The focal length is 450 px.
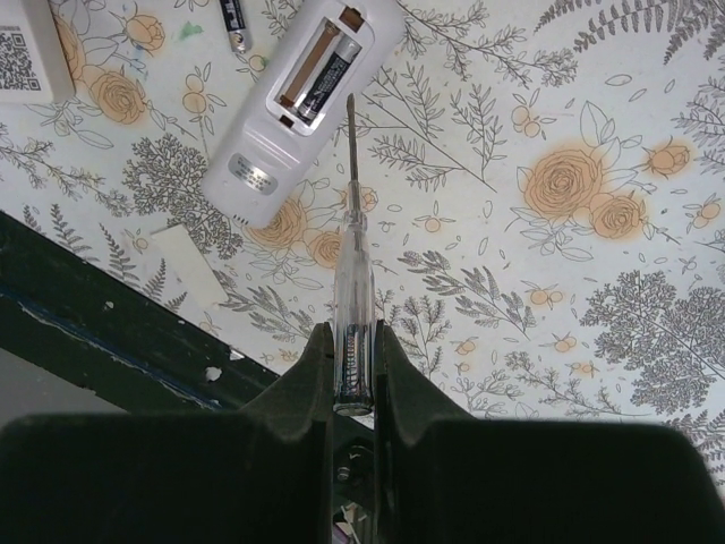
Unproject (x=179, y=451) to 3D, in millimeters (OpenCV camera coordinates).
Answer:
(-13, 13, 32)

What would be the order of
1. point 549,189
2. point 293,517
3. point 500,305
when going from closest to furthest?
point 293,517 → point 549,189 → point 500,305

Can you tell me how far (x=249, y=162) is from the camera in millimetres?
234

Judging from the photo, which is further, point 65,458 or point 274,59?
point 274,59

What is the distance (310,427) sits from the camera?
0.220 feet

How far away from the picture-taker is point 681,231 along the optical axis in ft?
0.864

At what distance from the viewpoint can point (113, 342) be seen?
0.340m

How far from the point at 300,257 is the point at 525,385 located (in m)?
0.194

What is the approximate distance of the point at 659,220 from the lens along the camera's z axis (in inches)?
10.25

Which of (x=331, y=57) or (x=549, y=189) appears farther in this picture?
(x=549, y=189)

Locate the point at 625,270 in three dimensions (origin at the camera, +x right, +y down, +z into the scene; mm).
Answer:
(166, -4, 279)

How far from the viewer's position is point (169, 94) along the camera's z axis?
239 millimetres

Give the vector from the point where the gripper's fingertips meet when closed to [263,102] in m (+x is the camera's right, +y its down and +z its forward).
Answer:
(-0.048, -0.106, 0.072)

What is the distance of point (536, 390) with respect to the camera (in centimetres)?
33.6

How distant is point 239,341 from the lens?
327mm

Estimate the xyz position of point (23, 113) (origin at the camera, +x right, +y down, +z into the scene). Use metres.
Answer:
(-0.192, -0.092, 0.249)

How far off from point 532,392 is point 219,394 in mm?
248

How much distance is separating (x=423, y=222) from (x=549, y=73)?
4.04 inches

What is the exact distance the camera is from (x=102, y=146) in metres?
0.256

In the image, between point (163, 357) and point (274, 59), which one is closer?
point (274, 59)

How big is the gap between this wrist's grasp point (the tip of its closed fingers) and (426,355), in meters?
0.185

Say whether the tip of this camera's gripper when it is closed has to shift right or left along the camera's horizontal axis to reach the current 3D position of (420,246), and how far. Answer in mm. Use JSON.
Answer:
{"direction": "right", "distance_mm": 38}

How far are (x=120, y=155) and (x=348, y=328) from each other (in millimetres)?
205

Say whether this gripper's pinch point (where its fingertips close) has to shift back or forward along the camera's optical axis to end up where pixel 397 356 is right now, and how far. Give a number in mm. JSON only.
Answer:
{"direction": "back", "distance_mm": 37}

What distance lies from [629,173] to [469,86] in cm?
10.4

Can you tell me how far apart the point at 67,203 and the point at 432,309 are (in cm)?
24.4

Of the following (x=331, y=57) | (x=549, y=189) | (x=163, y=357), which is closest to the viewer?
(x=331, y=57)
